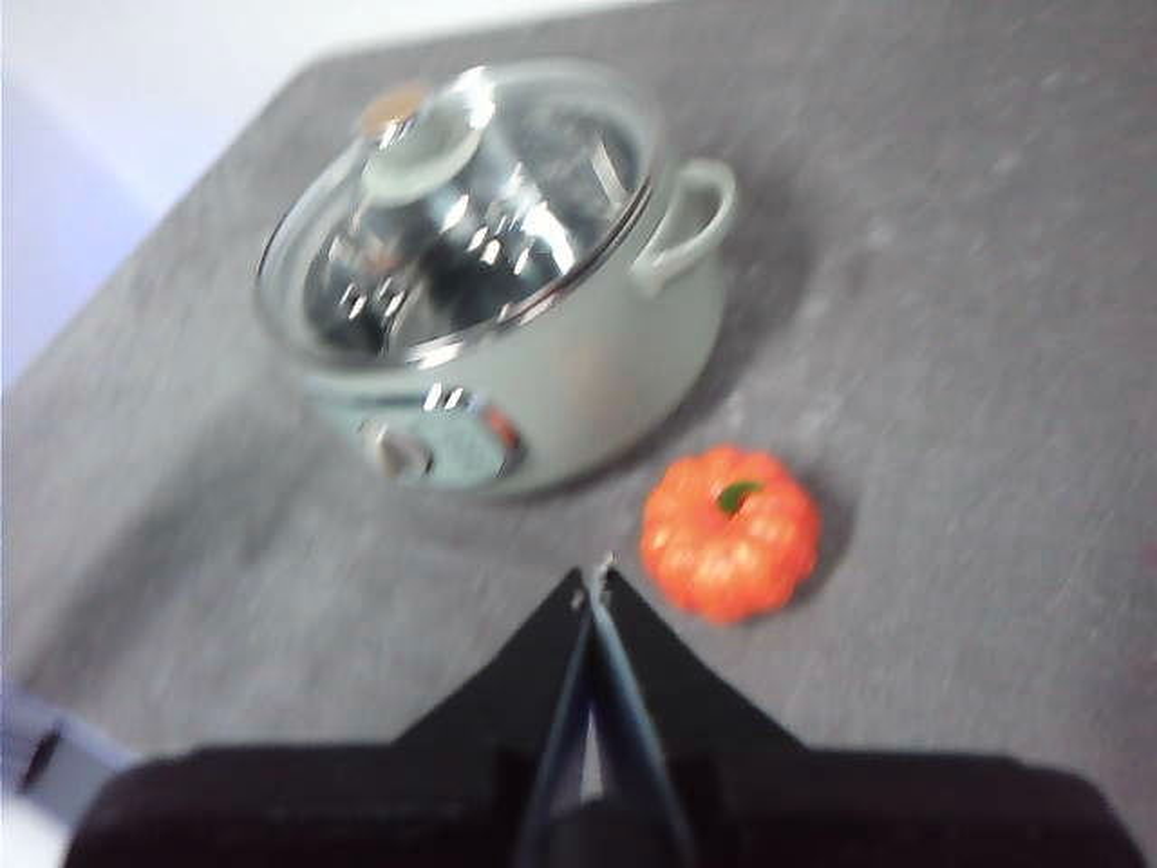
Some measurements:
The way the pot located at (545, 389) must go, vertically in the frame, to land at the pumpkin is down.
Which way the pot located at (545, 389) moves to reach the pumpkin, left or right in the image: right.
